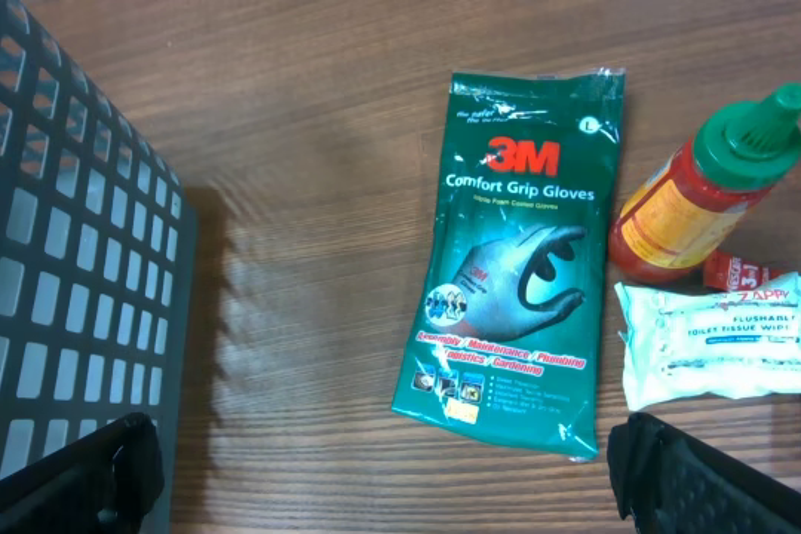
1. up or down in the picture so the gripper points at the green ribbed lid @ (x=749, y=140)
For the fingers to point right at the green ribbed lid @ (x=749, y=140), the wrist-cam view says move up.
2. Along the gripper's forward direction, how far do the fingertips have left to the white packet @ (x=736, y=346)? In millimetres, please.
The fingertips would come level with the white packet @ (x=736, y=346) after a forward move of 174 millimetres.
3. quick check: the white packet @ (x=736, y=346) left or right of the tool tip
Relative to my fingers, the white packet @ (x=736, y=346) is on my right.
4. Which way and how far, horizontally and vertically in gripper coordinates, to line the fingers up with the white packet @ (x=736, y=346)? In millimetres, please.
Aligning the claw with the white packet @ (x=736, y=346) in the gripper's own frame takes 213 millimetres right and 102 millimetres down.
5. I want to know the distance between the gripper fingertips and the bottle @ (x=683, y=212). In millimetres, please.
From the end effector fingertips to the bottle @ (x=683, y=212) it is 234 millimetres.
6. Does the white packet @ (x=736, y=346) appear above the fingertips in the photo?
Yes.
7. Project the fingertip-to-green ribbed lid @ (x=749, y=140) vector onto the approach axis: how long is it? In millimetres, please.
Looking down the gripper's axis, the fingertips are behind the green ribbed lid @ (x=749, y=140) by 143 millimetres.
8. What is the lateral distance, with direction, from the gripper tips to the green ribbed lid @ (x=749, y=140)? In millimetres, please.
The lateral move that lines the hand up with the green ribbed lid @ (x=749, y=140) is 157 millimetres right.
